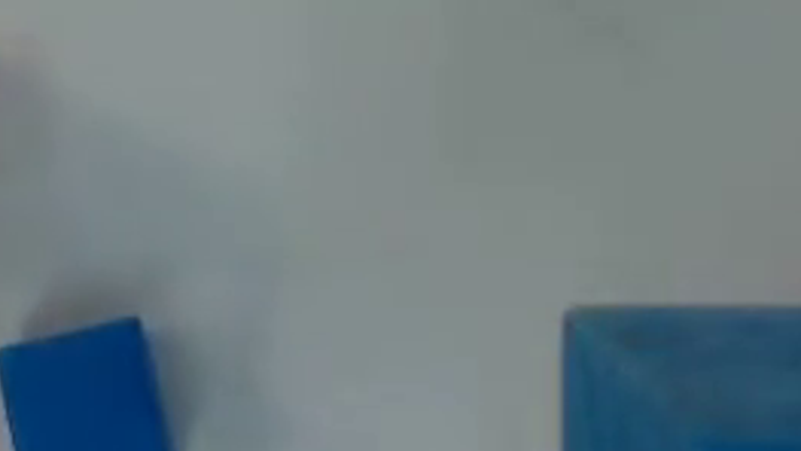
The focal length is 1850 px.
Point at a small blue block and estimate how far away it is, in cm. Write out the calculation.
Location: (83, 400)
Edges: (11, 428), (156, 394)
Size in the image = √((156 − 11)² + (428 − 394)²) = 149 px
Physical size ≈ 2.8 cm
Depth = focal length × physical size ÷ size in the image = 1850 × 2.8 ÷ 149 = 34.8 cm
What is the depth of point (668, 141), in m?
0.39
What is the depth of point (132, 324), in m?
0.35
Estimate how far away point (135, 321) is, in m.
0.35
